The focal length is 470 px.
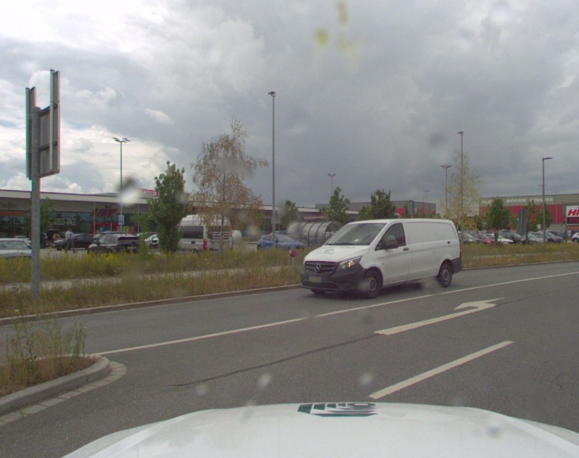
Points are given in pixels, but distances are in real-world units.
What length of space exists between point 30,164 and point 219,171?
10727 mm

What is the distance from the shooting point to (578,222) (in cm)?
5019

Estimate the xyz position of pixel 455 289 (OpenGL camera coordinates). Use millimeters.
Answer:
(4270, -1529, -11812)

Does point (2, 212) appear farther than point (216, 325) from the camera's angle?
Yes

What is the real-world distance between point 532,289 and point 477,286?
4.50 feet

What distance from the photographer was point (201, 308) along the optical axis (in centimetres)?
971

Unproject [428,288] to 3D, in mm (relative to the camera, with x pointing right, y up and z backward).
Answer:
(3715, -1545, -12350)

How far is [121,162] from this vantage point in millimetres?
47021

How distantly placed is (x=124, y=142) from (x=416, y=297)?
42.4m

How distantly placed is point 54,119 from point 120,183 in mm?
38664

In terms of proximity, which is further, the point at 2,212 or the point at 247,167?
the point at 2,212

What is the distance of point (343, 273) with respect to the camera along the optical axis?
11047 millimetres

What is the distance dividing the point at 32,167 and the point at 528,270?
16.7 m

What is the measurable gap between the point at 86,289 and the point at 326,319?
5.71 m

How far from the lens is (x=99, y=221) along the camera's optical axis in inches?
2434

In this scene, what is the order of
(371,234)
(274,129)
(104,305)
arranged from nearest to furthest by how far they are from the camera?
(104,305), (371,234), (274,129)

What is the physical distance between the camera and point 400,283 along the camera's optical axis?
11634 millimetres

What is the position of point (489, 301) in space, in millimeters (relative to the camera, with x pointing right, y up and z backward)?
(4170, -1483, -9580)

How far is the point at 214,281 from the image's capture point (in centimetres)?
1284

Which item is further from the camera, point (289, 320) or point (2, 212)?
point (2, 212)

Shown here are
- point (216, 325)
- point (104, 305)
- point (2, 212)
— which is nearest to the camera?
point (216, 325)

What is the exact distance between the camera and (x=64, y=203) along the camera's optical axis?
2555 inches

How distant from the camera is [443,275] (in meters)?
13.0
